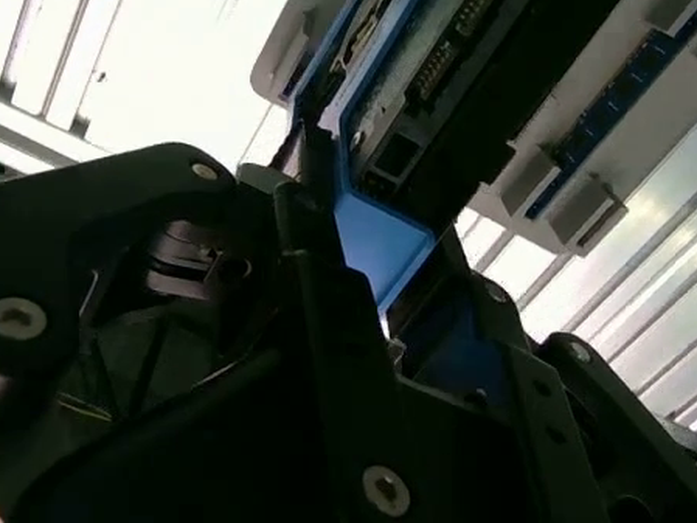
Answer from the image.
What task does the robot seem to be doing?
Gripping or handling an electronic component
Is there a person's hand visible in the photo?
No, there is no hand in view.
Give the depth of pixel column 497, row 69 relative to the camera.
Around 104 millimetres
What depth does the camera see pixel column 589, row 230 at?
Around 331 millimetres
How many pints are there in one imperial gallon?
Eight pints
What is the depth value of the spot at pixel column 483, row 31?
Around 104 millimetres
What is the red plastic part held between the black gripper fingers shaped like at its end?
The plastic part at the gripper fingers is blue, not red, and its end is angular.
